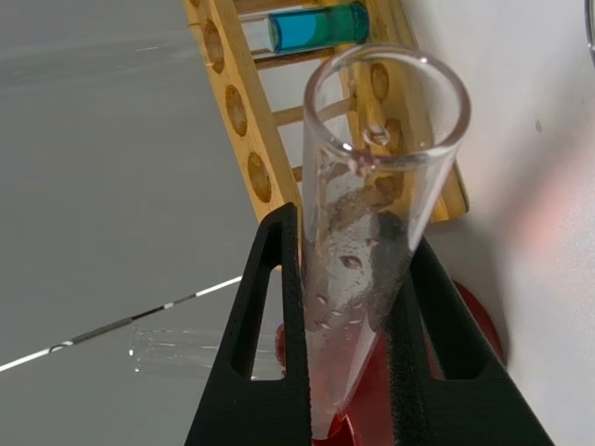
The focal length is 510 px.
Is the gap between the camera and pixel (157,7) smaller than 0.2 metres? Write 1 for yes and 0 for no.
0
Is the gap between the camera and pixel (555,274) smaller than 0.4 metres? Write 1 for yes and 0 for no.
1
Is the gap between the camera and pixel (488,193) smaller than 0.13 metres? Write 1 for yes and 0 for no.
0
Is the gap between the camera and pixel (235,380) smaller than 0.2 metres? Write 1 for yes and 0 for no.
1
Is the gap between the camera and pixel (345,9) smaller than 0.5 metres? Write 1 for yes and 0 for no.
1
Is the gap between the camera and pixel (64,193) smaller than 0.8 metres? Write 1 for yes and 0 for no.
1
